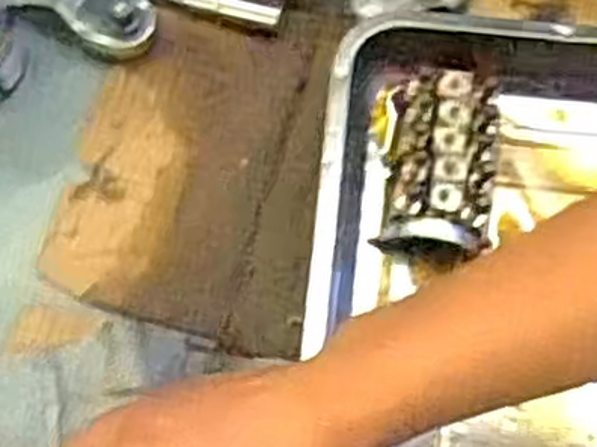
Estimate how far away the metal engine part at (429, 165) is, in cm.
59.8
